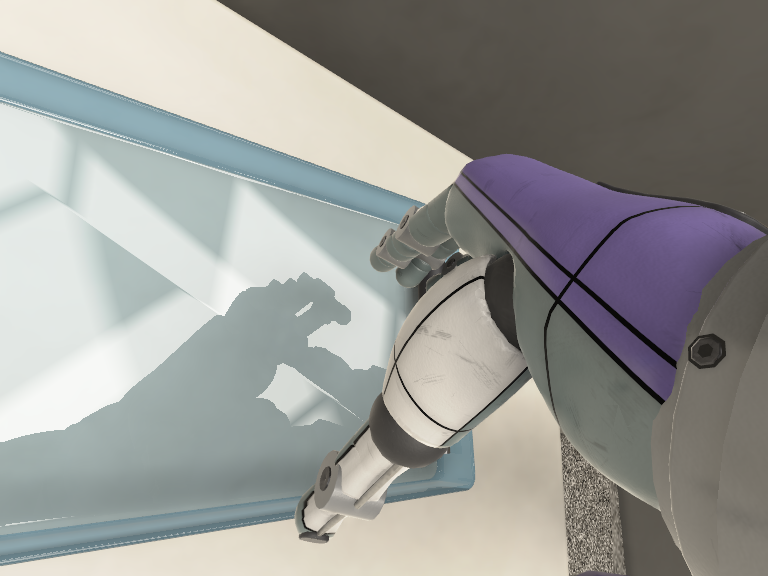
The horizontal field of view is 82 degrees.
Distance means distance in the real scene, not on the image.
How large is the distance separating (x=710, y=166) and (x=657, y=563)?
1.665m

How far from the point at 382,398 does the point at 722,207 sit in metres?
0.082

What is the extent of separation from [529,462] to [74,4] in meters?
0.403

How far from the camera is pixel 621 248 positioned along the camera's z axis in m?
0.066

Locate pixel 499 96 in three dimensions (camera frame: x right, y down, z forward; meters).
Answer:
(0.195, -0.324, 0.742)

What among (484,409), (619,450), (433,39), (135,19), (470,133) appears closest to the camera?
(619,450)

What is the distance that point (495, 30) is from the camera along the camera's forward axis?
2.063ft

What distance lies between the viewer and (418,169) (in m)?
0.345

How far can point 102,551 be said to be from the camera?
0.571 feet

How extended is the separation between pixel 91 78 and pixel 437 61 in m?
0.581

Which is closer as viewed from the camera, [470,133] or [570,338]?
[570,338]

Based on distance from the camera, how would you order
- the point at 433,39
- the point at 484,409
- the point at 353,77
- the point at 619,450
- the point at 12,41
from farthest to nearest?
the point at 353,77 > the point at 433,39 > the point at 12,41 > the point at 484,409 > the point at 619,450

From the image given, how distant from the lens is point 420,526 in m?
0.267

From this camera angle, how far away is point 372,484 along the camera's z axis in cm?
12.2

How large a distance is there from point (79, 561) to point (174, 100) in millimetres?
218

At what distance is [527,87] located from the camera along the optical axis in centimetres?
72.0

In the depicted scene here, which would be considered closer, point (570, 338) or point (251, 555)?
point (570, 338)

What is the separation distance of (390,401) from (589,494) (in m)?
2.068

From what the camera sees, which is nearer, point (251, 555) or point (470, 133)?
point (251, 555)

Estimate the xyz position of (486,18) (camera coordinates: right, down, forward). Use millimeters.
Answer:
(143, -377, 613)

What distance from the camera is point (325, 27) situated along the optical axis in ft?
2.117

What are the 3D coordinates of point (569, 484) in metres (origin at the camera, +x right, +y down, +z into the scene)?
(0.737, 0.780, 1.741)

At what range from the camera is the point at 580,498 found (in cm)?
176.3
